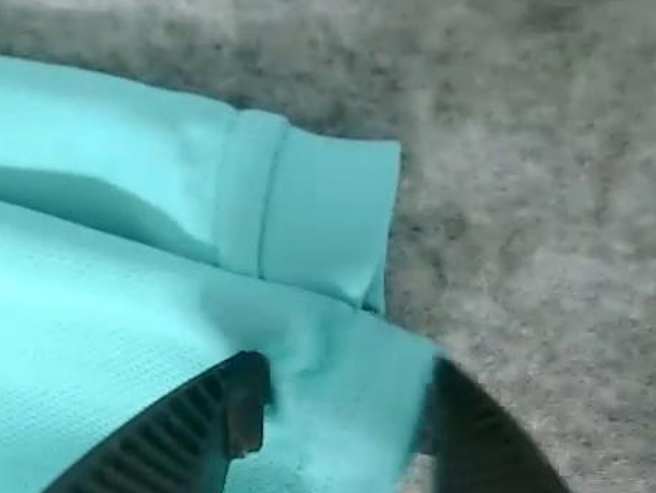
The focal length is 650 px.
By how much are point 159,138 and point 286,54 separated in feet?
0.09

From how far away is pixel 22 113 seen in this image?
105 mm

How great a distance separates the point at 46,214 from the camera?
0.11 meters

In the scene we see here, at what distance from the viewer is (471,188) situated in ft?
0.41

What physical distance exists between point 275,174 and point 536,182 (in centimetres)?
5.0

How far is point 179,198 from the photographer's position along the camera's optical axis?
112mm

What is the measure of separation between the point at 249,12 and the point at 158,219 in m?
0.04

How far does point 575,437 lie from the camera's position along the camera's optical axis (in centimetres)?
16.4

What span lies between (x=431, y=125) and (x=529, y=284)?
0.140ft

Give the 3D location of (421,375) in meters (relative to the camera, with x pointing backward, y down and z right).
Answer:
(-0.125, 0.025, 0.018)

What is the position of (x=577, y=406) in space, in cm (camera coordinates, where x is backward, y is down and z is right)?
(-15.8, 3.9, 6.0)

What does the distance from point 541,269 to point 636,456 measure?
0.221 feet

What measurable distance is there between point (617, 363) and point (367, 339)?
6.4cm

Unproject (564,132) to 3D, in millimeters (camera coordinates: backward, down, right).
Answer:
(-119, -20, 42)

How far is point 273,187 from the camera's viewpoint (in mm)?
111

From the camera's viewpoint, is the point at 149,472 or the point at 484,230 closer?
the point at 149,472

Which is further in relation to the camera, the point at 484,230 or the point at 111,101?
the point at 484,230

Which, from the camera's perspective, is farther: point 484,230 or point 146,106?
point 484,230

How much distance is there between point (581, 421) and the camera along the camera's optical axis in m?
0.16

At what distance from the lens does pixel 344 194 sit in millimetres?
112

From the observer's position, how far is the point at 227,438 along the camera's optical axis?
11.4 centimetres
